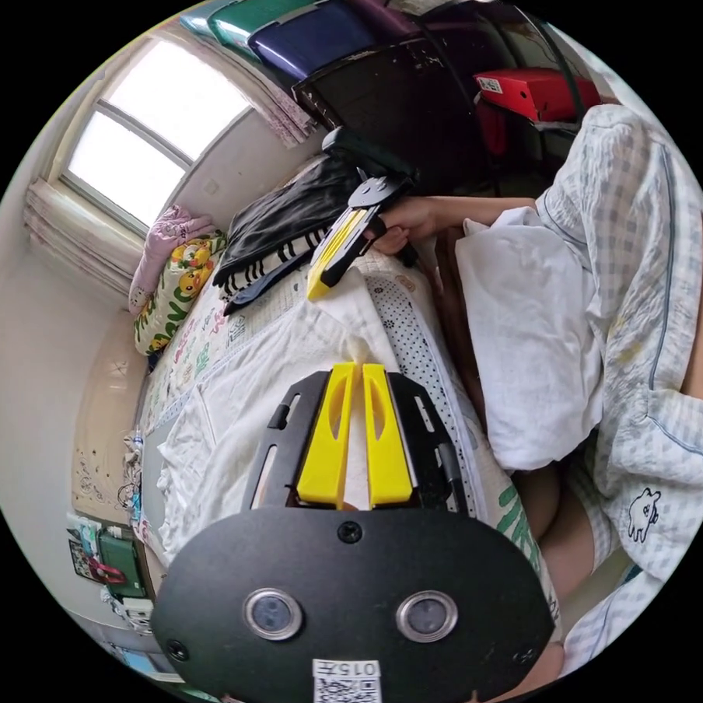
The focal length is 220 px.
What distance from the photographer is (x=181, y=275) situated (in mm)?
1126

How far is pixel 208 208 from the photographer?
1.378 metres

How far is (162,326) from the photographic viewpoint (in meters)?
1.312

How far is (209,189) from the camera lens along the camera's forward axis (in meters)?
1.245

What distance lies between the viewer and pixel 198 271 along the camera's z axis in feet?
4.054
